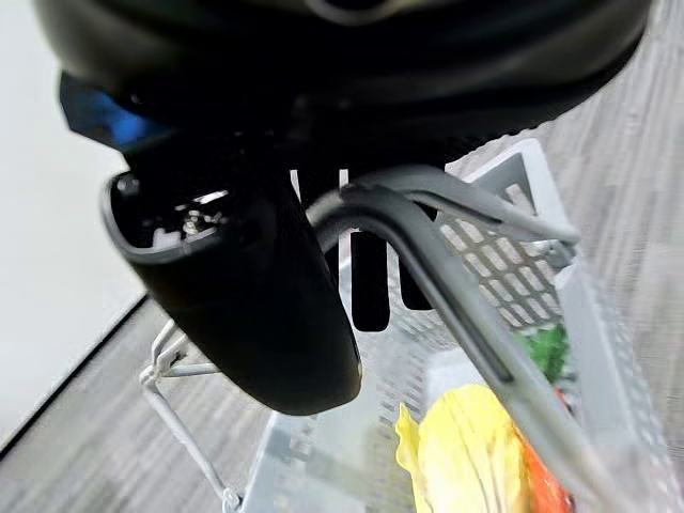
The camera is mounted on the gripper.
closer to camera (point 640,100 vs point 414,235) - point 414,235
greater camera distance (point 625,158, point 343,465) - point 625,158
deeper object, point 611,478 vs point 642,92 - point 642,92
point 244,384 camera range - 7.1 centimeters
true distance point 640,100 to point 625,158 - 24.5 centimeters
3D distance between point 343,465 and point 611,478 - 24.9 centimeters
